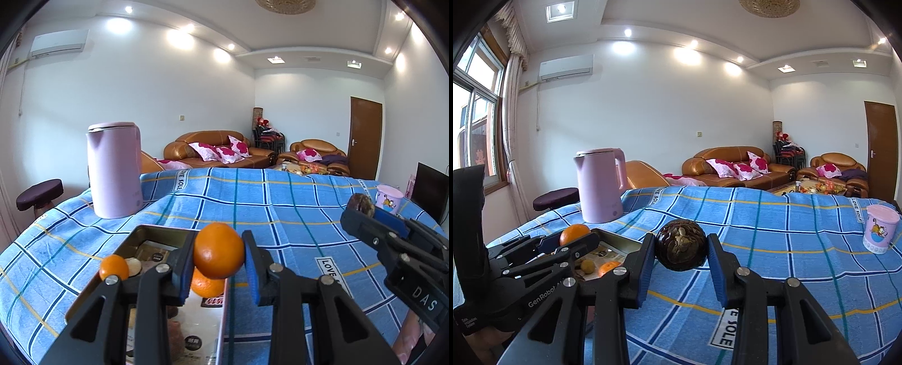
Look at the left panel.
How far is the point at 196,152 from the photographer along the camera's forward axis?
2.43m

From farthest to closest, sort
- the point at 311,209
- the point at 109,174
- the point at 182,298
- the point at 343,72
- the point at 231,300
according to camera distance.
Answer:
the point at 343,72 → the point at 311,209 → the point at 109,174 → the point at 231,300 → the point at 182,298

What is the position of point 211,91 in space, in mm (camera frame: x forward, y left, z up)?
(2939, 149, 1965)

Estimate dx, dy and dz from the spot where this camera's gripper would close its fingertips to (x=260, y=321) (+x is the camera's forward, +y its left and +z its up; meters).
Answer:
(0.016, -0.046, -0.108)

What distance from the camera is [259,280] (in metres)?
0.07

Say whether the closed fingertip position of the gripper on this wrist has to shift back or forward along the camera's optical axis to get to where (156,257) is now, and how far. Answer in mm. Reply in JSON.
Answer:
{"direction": "forward", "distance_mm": 110}

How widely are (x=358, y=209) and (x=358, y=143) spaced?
441.9 cm

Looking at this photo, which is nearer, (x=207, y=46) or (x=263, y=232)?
(x=263, y=232)

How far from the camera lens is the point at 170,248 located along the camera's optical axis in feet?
0.85

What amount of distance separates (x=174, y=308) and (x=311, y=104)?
4.56 meters

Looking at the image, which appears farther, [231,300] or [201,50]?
[201,50]

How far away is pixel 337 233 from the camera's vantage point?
0.29 metres

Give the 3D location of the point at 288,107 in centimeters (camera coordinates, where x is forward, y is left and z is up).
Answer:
(371.3, -176.2, 214.5)

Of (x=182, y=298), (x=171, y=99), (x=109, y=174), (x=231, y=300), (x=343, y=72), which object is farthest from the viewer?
(x=343, y=72)

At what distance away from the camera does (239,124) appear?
151.24 inches

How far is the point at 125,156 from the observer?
329 mm

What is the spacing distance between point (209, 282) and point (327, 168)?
3228 millimetres

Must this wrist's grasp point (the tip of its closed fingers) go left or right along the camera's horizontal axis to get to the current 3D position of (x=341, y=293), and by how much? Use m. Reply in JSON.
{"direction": "right", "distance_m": 0.055}

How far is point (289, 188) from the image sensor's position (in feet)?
1.46

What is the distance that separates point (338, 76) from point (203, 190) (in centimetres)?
465.4

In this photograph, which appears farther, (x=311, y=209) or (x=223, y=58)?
(x=223, y=58)

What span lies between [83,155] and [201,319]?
2211mm

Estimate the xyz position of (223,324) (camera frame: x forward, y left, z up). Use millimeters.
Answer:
(112, -4, -111)

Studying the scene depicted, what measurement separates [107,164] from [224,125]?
3.44 metres

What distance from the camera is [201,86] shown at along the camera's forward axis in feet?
8.92

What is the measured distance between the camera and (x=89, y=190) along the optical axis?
425 mm

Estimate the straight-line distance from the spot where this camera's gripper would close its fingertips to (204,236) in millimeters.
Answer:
31
